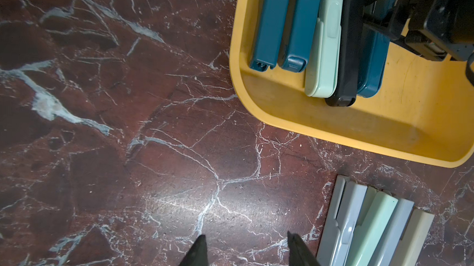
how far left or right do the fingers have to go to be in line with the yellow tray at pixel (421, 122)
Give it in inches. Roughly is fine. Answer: right 11
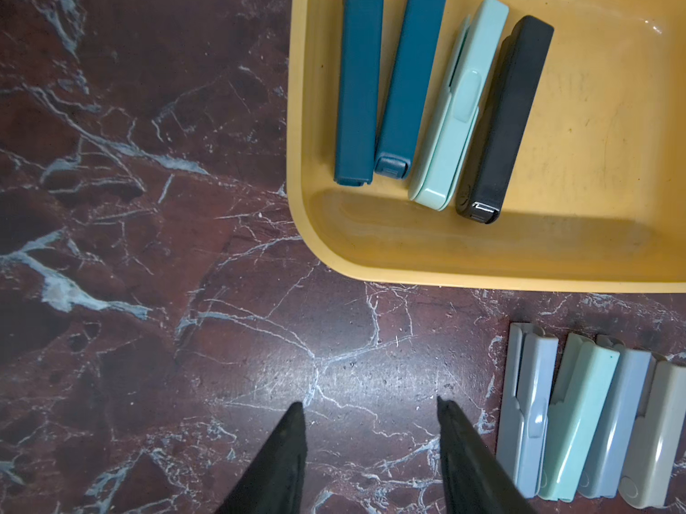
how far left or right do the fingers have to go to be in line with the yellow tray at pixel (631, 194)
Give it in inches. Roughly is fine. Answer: right 10
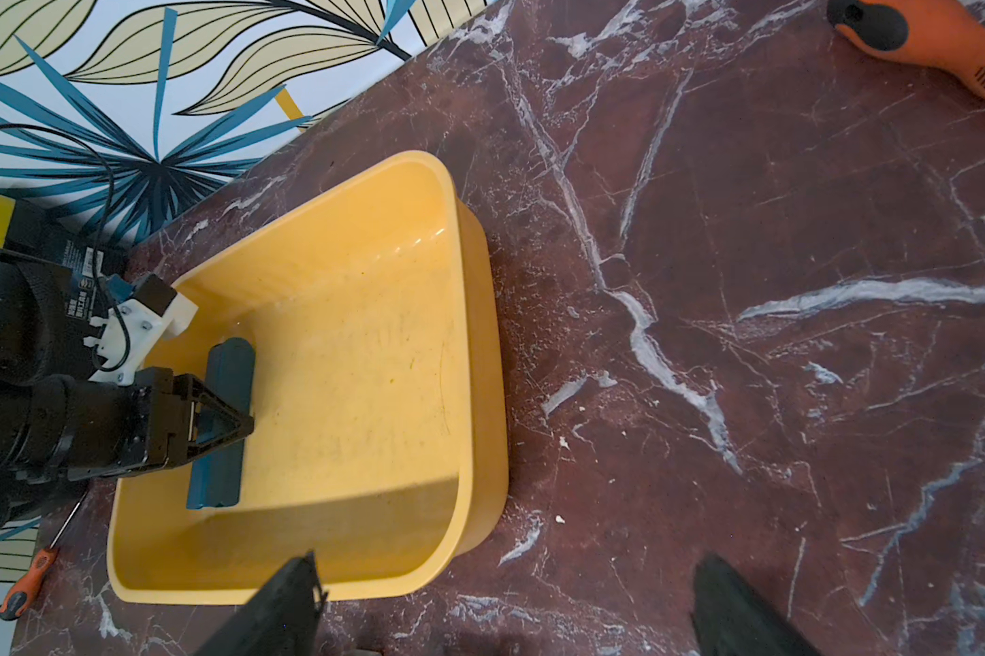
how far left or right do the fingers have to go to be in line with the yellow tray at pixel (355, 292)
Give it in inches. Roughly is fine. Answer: left 5
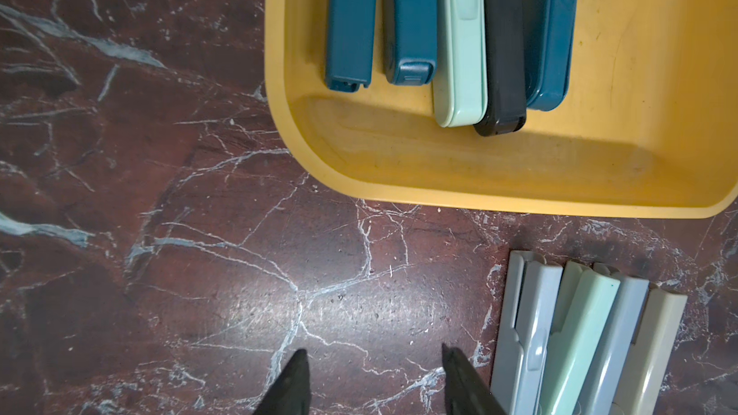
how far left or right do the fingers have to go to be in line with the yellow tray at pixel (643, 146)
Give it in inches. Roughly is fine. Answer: right 10
